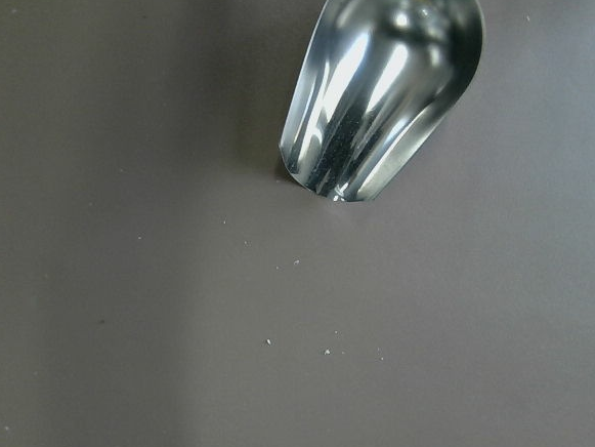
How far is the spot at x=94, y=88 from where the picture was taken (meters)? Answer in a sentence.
Seen from the camera, the spot at x=94, y=88 lies at a depth of 0.295 meters.

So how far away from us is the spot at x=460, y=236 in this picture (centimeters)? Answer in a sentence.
Measured from the camera, the spot at x=460, y=236 is 32.2 centimeters away.

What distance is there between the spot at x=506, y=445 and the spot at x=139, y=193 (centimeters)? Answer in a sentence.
The spot at x=506, y=445 and the spot at x=139, y=193 are 30.3 centimeters apart.

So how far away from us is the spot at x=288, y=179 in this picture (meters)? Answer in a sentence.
Relative to the camera, the spot at x=288, y=179 sits at a depth of 0.309 meters.

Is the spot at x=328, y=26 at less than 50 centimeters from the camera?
yes

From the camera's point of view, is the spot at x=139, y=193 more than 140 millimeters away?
yes

